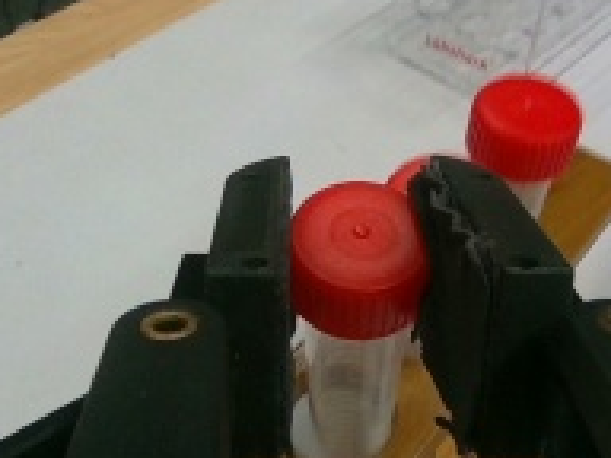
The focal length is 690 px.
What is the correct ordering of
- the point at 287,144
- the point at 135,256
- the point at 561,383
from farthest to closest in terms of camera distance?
the point at 287,144 → the point at 135,256 → the point at 561,383

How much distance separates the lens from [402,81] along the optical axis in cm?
35.3

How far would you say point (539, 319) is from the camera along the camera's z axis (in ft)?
0.246

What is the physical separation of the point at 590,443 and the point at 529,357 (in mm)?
11

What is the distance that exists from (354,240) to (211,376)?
3.2 cm

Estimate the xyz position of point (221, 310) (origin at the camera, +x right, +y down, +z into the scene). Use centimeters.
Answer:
(-0.9, 0.9, 7.6)

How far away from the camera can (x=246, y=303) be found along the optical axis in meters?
0.076

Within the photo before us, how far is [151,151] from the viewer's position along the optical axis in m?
0.322

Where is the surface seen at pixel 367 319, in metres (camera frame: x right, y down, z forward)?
(0.008, 0.011, 0.088)

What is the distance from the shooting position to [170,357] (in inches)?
2.59

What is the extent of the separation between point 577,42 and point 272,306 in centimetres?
34.8

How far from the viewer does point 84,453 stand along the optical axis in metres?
0.054

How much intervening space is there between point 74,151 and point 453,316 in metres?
0.275

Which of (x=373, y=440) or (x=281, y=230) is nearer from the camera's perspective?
(x=281, y=230)

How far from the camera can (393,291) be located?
86 mm

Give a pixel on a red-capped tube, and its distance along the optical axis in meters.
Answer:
(358, 303), 0.086 meters

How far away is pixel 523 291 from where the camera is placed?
0.073 m

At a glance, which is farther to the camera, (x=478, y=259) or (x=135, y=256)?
(x=135, y=256)
